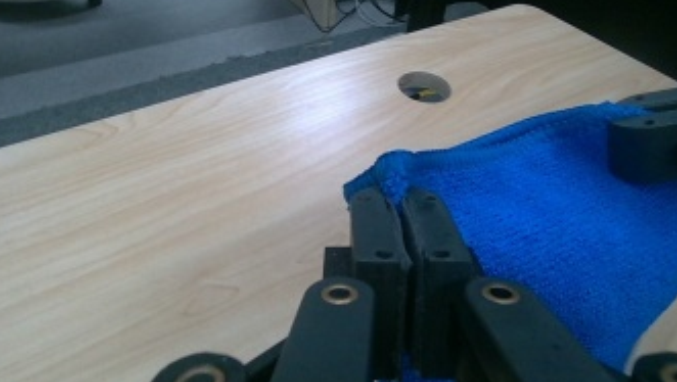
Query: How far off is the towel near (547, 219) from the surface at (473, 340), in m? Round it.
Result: Approximately 0.08 meters.
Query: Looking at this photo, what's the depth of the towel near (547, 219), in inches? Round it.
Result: The camera is 5 inches from the towel near (547, 219).
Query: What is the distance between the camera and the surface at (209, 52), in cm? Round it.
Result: Approximately 148 centimeters.
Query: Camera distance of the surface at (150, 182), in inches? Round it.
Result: The surface at (150, 182) sits about 12 inches away.
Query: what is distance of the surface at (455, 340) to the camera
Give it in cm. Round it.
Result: I'd say 8 centimeters.
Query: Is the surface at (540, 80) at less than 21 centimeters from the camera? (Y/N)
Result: N
